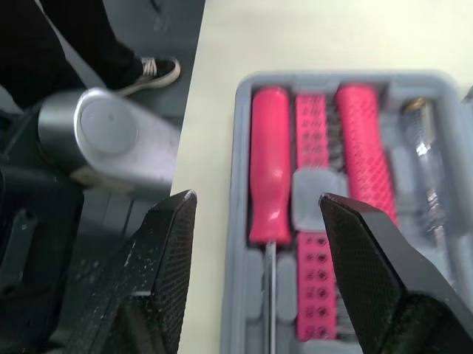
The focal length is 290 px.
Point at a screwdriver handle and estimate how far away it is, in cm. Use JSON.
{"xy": [267, 177], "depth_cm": 14.9}
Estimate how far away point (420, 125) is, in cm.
15.9
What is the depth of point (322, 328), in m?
0.126
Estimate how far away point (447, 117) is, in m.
0.152
